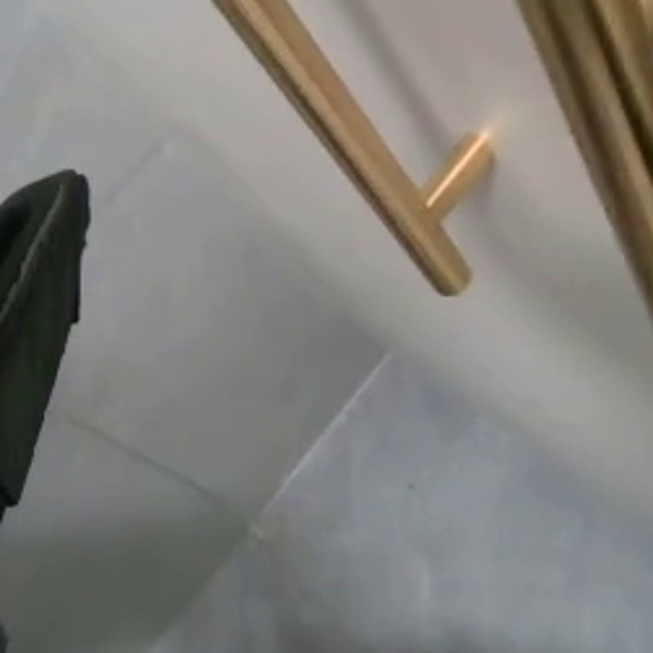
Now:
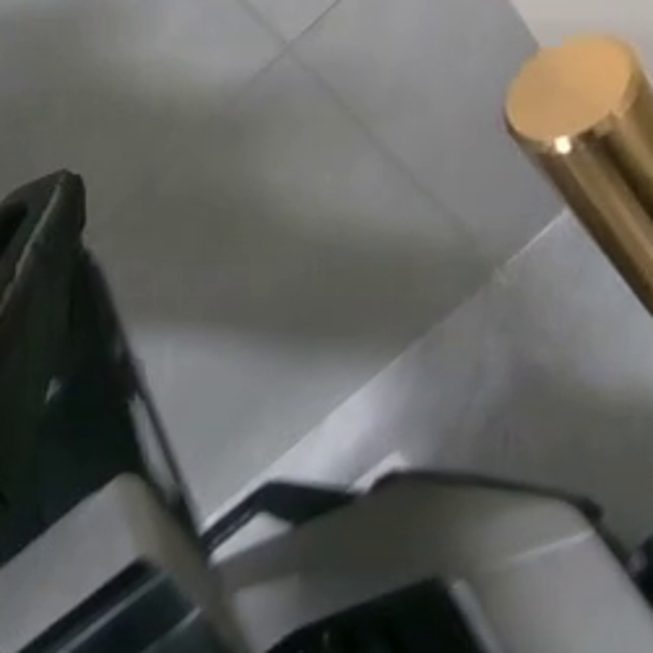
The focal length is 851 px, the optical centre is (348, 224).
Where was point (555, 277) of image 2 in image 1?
[313, 521]
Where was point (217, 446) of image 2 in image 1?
out of view
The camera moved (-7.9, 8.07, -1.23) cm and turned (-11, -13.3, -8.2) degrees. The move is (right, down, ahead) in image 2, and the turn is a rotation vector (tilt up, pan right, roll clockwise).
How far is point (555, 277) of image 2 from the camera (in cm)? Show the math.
Same point in image 1: (313, 521)
Lens distortion: small
Without the rotation = (313, 521) rotated by (11, 13.3, 8.2) degrees = (480, 356)
Parallax in y = 356 - 277 = 79 px
Pixels from centre = 356 - 224 = 132 px
Depth = (focal length * move down - pixels from centre * move ahead) / parallax = (851 * 8.07 - 132 * (-1.23)) / 79 = (6867.57 - (-162.36)) / 79 = 7029.93 / 79 = 89.0 cm
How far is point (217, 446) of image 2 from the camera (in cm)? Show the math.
Same point in image 1: out of view, so can't triangulate
Estimated depth: about 90.0 cm
